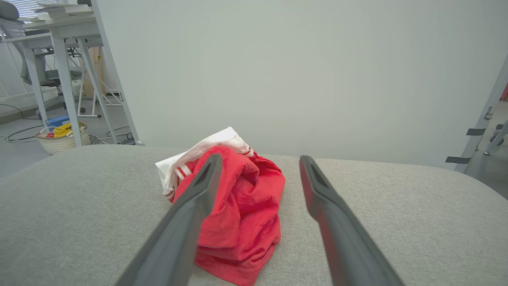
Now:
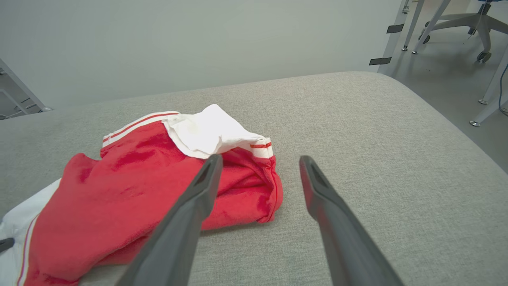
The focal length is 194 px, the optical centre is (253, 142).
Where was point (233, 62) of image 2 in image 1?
[306, 136]
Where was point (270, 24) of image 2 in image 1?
[348, 111]
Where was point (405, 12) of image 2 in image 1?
[487, 118]
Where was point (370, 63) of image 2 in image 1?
[447, 160]
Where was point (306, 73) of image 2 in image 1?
[376, 158]
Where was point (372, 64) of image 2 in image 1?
[448, 161]
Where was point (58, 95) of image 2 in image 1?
[152, 133]
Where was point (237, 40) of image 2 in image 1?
[314, 119]
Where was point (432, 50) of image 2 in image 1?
[505, 153]
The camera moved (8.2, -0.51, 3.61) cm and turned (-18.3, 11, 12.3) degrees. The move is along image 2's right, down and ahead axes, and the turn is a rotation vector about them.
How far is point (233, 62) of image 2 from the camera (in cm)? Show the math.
Match in image 1: (306, 136)
Lens distortion: small
Corrected for the turn = (306, 136) rotated by (18.3, -11, -12.3) degrees = (260, 65)
Disparity in x = 260 − 233 = 27 px
Pixels from centre = 260 − 253 = 7 px
Depth = (focal length × move right − pixels from centre × move ahead) ÷ disparity = (194 × 8.2 − 7 × 3.61) ÷ 27 = (1590.8 − 25.27) ÷ 27 = 1565.53 ÷ 27 = 58.0 cm
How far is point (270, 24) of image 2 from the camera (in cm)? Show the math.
Match in image 1: (348, 111)
Lens distortion: small
Corrected for the turn = (348, 111) rotated by (18.3, -11, -12.3) degrees = (298, 29)
Disparity in x = 298 − 270 = 28 px
Pixels from centre = 298 − 253 = 45 px
Depth = (focal length × move right − pixels from centre × move ahead) ÷ disparity = (194 × 8.2 − 45 × 3.61) ÷ 28 = (1590.8 − 162.45) ÷ 28 = 1428.35 ÷ 28 = 51.0 cm
